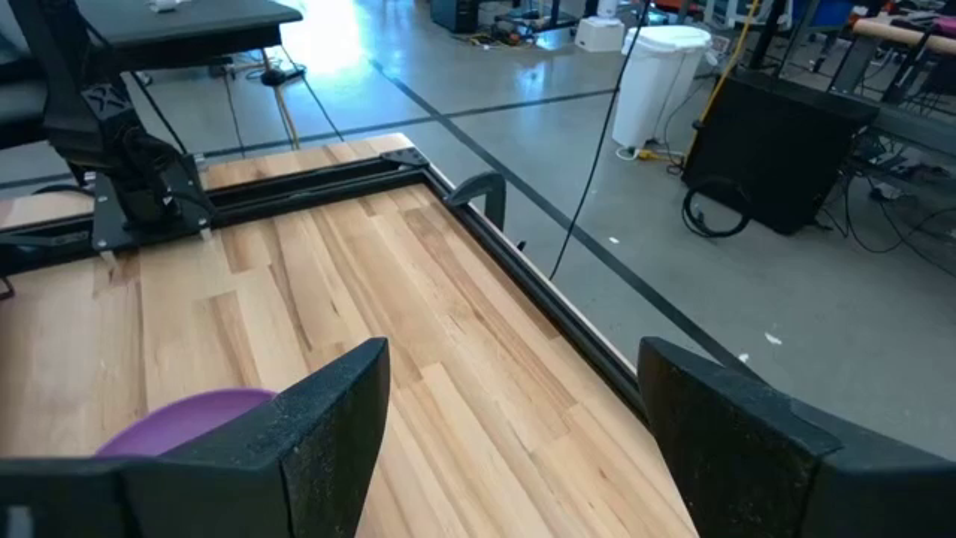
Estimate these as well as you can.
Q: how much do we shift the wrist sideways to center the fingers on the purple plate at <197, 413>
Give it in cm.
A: Left 24.8 centimetres
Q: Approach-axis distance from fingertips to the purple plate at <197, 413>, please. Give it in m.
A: Approx. 0.248 metres
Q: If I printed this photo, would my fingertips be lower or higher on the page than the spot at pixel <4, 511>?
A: Higher
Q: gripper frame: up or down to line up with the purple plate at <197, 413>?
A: Down
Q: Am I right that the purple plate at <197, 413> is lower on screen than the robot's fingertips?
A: Yes
